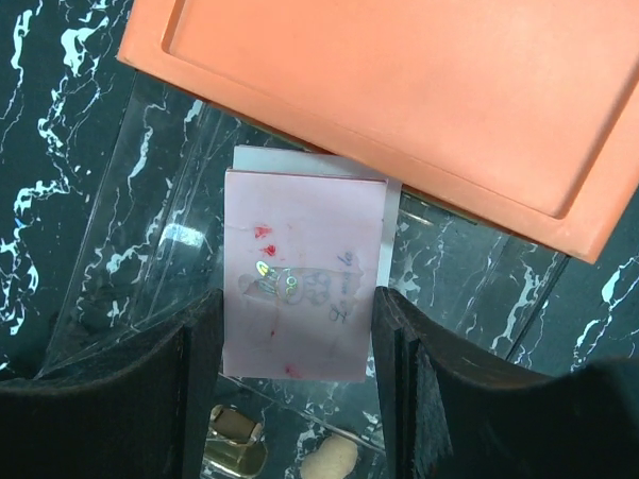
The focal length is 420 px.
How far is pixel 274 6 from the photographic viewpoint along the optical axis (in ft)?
0.42

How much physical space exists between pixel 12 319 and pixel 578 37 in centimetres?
50.1

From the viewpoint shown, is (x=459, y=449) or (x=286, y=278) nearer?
(x=459, y=449)

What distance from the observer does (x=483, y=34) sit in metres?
0.12

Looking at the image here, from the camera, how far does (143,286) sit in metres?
0.39

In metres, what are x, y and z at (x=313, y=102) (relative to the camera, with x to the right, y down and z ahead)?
(-0.002, -0.042, 0.130)

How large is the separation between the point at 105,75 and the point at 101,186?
0.10 m

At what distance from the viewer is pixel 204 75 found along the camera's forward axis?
5.20 inches

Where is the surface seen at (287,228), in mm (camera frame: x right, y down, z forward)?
(-11, -4, 141)

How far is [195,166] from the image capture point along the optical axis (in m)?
0.37

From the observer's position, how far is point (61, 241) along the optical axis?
0.40 metres

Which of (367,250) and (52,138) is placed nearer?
(367,250)

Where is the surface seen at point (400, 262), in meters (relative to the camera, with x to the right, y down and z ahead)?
(0.068, 0.020, 0.349)

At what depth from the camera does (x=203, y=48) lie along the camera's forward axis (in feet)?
0.44

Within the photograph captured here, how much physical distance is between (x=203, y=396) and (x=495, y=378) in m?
0.07

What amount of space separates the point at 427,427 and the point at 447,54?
10.2cm

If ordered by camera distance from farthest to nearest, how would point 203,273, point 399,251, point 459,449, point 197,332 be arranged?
point 203,273 > point 399,251 > point 197,332 > point 459,449

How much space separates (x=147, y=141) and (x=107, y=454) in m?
0.35

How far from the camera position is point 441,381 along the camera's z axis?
2.65 inches

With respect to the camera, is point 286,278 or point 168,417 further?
point 286,278

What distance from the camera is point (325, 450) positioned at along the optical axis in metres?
0.35

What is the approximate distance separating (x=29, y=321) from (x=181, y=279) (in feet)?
0.56

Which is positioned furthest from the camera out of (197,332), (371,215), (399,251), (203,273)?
(203,273)
